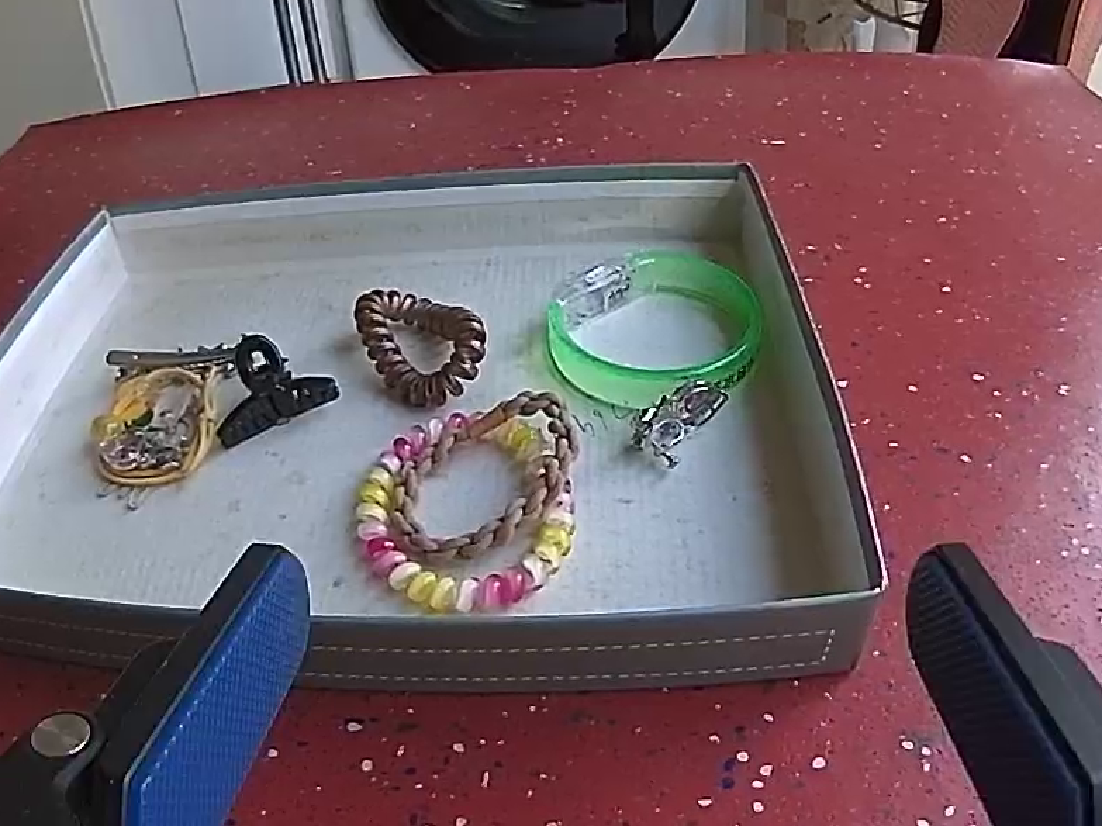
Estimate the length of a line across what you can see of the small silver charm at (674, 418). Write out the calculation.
Real span ~ 2.9 cm
Endpoints: (646, 453), (704, 383)
Span in the image = sqrt((704 - 646)**2 + (453 - 383)**2) = 91 px
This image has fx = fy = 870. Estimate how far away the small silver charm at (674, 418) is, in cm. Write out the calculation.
Distance from the camera = focal length * real span / span in the image = 870 * 2.9 / 91 = 27.7 cm
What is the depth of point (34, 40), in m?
0.86
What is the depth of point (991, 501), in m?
0.24
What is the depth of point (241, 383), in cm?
29.6
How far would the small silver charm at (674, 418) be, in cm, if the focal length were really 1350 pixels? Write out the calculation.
Distance from the camera = focal length * real span / span in the image = 1350 * 2.9 / 91 = 43.0 cm
